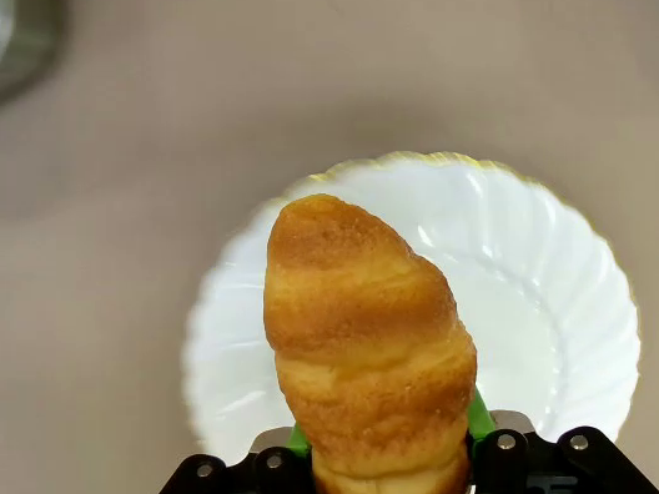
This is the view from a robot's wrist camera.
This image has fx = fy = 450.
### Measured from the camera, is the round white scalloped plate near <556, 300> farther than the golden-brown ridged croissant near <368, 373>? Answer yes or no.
yes

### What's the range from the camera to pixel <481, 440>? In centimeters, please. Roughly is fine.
10 cm

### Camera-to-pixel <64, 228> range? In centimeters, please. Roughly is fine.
19 cm

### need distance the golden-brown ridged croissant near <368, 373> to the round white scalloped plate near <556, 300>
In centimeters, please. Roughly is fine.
11 cm

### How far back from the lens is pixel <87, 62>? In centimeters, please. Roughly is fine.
17 cm

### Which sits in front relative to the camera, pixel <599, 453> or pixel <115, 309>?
pixel <599, 453>

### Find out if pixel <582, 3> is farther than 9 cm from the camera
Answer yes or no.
yes

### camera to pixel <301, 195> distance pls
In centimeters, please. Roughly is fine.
17 cm

